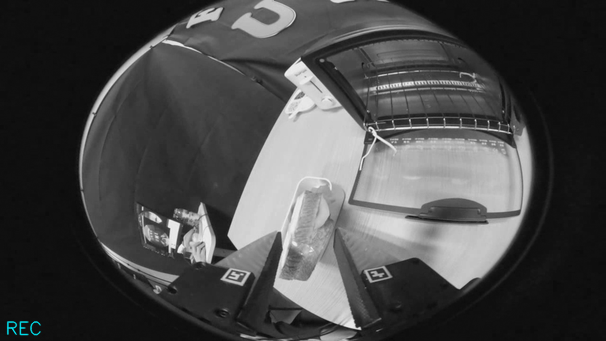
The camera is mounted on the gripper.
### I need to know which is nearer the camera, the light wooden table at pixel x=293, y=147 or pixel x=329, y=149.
pixel x=329, y=149

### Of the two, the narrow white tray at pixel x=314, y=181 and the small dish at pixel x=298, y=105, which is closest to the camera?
the narrow white tray

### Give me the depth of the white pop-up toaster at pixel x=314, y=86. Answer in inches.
approximately 11.6 in

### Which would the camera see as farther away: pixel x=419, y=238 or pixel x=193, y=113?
pixel x=193, y=113

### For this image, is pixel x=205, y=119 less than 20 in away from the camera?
no

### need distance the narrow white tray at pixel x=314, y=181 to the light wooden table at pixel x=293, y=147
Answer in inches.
approximately 8.1 in

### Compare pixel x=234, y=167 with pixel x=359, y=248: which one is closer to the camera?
pixel x=359, y=248

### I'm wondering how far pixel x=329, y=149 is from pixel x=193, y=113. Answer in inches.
approximately 34.2 in

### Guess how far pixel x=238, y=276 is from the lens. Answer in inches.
approximately 2.2 in

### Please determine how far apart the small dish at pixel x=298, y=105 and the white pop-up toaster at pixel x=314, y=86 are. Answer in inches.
approximately 9.1 in

